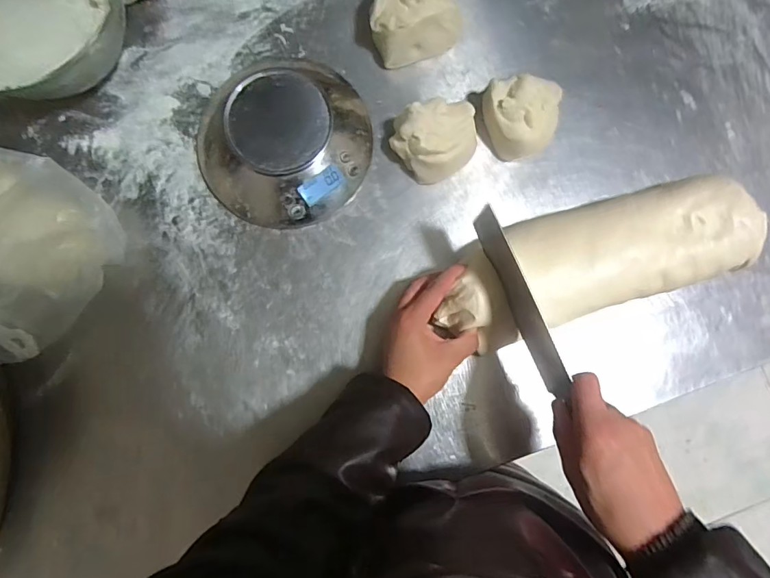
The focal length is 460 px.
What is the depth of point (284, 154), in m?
0.470
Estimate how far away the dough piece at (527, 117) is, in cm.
50.7
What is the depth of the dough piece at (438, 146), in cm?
50.5
